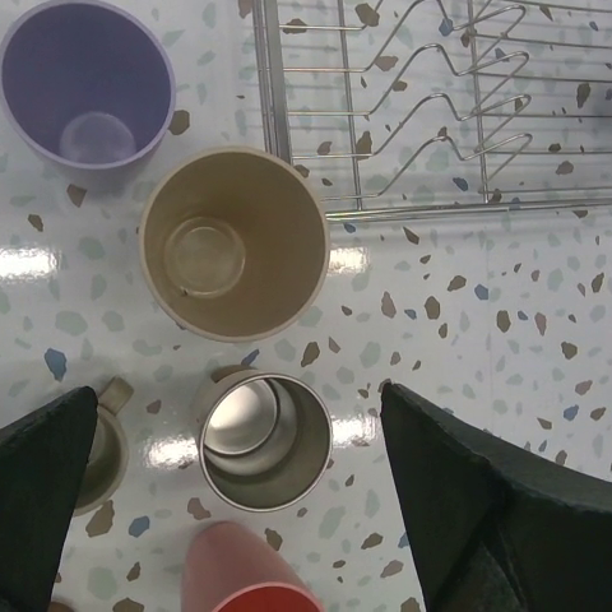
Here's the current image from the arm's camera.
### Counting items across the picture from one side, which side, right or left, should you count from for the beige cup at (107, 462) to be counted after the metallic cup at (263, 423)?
Right.

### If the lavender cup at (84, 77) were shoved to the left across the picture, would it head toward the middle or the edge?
The edge.

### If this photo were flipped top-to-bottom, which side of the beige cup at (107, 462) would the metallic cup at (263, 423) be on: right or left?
Right.

